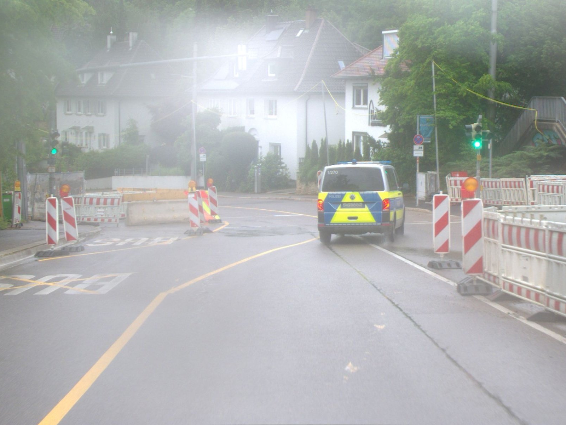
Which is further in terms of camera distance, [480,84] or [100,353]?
[480,84]

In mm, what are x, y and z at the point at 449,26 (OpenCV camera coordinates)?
(6827, -7550, 49519)

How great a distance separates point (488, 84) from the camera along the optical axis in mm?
49766

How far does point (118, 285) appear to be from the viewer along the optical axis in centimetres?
1815

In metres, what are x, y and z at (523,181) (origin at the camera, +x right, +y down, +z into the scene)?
(8.57, -1.11, 43.02)

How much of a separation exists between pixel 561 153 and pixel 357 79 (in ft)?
80.0

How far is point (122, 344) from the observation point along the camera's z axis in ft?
38.7

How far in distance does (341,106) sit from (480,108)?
2693 centimetres

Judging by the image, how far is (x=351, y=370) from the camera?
1015 centimetres

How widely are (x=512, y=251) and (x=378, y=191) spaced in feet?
43.2

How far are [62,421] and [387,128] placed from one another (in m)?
58.8

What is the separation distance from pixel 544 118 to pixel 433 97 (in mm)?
4731

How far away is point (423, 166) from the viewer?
189 feet

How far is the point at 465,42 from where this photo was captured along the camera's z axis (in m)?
51.3

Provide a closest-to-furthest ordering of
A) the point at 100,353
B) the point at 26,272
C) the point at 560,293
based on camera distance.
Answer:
the point at 100,353 → the point at 560,293 → the point at 26,272

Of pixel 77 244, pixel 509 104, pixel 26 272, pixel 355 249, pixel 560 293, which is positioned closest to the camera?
pixel 560 293

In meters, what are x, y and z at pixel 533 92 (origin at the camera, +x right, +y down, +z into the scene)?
(11.17, -5.31, 53.77)

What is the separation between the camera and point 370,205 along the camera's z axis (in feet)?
94.2

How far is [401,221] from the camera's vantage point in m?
28.9

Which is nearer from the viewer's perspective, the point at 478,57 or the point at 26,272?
the point at 26,272

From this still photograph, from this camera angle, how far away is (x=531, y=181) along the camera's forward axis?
42.3 m

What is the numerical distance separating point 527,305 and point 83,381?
7.08 meters

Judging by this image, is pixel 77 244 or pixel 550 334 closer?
pixel 550 334
